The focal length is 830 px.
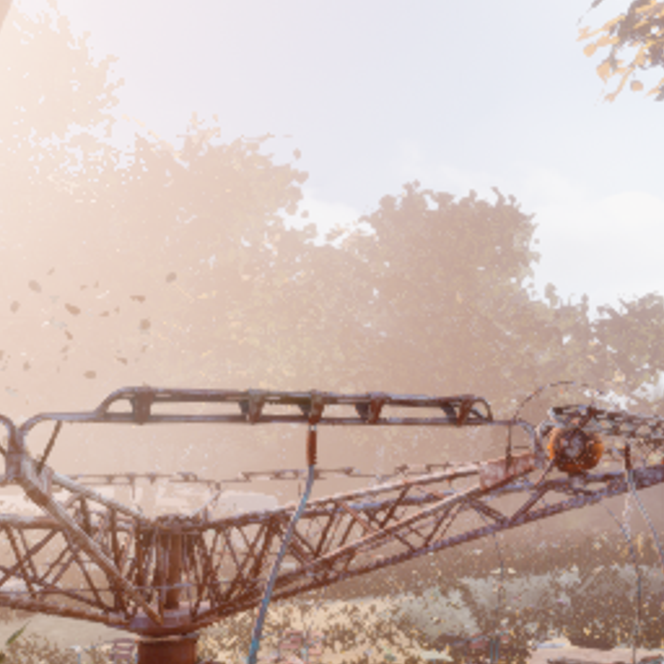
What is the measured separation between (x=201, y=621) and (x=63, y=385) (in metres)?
55.7

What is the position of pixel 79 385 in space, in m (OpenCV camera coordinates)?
(-17.35, 3.61, 61.92)

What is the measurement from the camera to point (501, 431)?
50989 mm

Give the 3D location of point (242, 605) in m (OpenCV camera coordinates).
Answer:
(-0.77, 2.53, 8.03)

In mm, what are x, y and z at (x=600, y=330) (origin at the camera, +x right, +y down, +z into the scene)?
(23309, -175, 68913)

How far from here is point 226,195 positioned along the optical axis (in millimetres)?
75545

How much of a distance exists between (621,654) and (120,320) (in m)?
49.9

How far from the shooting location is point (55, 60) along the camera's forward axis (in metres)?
69.8

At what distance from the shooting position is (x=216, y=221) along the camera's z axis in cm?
7544

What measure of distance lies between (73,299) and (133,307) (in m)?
7.14

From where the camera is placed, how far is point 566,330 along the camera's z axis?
65495 mm

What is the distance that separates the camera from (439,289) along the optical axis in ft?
217

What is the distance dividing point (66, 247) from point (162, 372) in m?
13.5

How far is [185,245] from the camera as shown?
244ft

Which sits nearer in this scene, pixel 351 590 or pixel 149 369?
pixel 351 590

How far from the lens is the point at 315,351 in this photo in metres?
76.4

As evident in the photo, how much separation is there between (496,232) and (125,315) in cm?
2929

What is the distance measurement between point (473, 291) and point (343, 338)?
594 inches

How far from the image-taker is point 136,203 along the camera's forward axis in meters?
70.6
